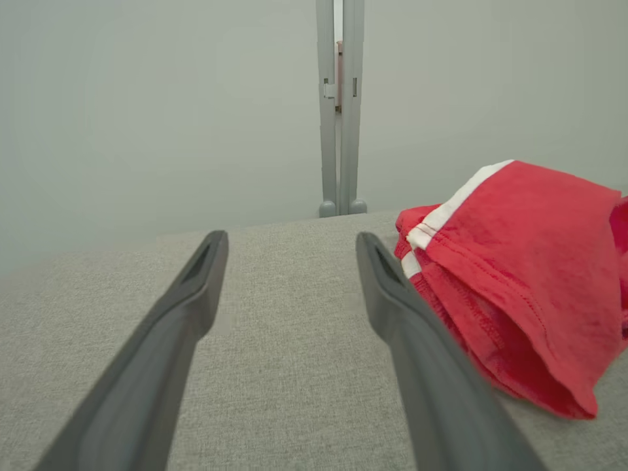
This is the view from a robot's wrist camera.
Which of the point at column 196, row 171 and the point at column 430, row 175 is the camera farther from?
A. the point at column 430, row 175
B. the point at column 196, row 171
A.
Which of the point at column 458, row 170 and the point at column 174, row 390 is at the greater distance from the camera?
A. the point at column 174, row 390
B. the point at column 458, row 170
B.
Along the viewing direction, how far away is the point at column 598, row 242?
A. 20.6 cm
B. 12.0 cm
A.
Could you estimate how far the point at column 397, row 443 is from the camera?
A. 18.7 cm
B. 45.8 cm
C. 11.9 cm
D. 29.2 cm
A.
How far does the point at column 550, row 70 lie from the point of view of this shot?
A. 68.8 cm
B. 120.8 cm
A.
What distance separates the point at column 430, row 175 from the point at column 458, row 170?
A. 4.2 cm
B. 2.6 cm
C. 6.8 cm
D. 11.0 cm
C.
